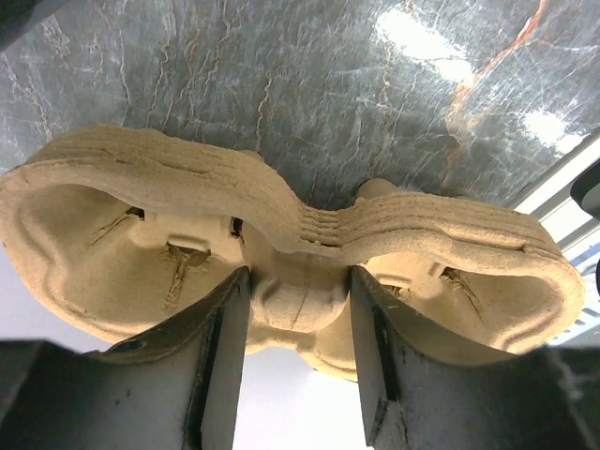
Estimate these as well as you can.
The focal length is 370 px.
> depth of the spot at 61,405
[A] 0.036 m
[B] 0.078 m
A
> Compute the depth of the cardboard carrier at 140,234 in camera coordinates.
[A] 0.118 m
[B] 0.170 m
B
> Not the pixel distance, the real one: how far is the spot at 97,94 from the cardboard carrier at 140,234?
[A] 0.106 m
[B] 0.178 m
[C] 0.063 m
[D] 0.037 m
C
